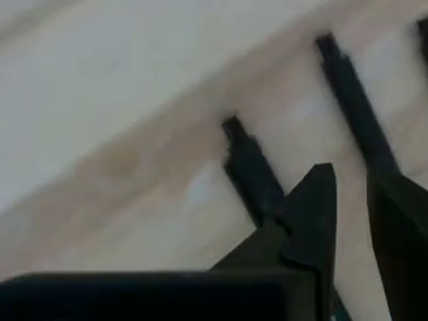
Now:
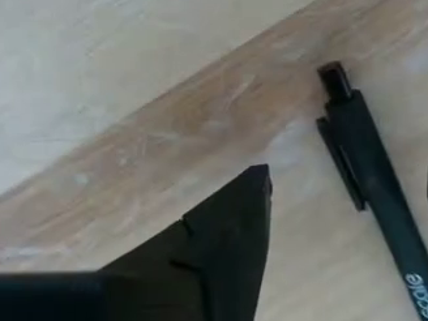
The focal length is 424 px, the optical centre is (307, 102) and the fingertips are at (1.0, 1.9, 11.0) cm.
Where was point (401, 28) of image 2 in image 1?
[281, 89]
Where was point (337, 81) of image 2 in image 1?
[236, 129]
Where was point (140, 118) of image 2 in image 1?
[78, 169]
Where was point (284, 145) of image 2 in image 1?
[199, 186]
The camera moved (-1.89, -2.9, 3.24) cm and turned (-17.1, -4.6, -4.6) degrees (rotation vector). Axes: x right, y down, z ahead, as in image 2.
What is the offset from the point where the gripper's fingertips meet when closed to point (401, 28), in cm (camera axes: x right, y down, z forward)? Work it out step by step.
Same point in image 1: (281, 89)
Lens distortion: small
Without the rotation = (281, 89) rotated by (17.1, 4.6, 4.6) degrees = (321, -43)
Disparity in x = 321 − 401 = -80 px
Pixels from centre = 321 − 307 = 14 px
Depth = (focal length × move right − pixels from centre × move ahead) ÷ disparity = (424 × (-1.89) − 14 × 3.24) ÷ (-80) = (-801.36 − 45.36) ÷ (-80) = -846.72 ÷ (-80) = 10.6 cm
Right of the camera = (x − centre x) × depth ÷ focal length = (401 − 307) × 10.6 ÷ 424 = 2.4 cm
Down from the camera = (y − centre y) × depth ÷ focal length = (28 − 102) × 10.6 ÷ 424 = -1.8 cm
Offset = (right, down, depth) − fingertips = (2.4, -1.8, 10.6) − (1.0, 1.9, 11.0) = (1.4, -3.7, -0.4) cm
Between the fingers? no
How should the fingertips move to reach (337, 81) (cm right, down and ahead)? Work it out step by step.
Same point in image 1: (236, 129)
Lens distortion: small
Without the rotation = (236, 129) rotated by (17.1, 4.6, 4.6) degrees = (273, -4)
Disparity in y = -4 − 81 = -85 px
Pixels from centre = -4 − 102 = -106 px
Depth = (focal length × move down − pixels from centre × move ahead) ÷ disparity = (424 × (-2.9) − (-106) × 3.24) ÷ (-85) = (-1229.6 − (-343.44)) ÷ (-85) = -886.16 ÷ (-85) = 10.4 cm
Right of the camera = (x − centre x) × depth ÷ focal length = (337 − 307) × 10.4 ÷ 424 = 0.7 cm
Down from the camera = (y − centre y) × depth ÷ focal length = (81 − 102) × 10.4 ÷ 424 = -0.5 cm
Offset = (right, down, depth) − fingertips = (0.7, -0.5, 10.4) − (1.0, 1.9, 11.0) = (-0.3, -2.4, -0.6) cm
Between the fingers? no
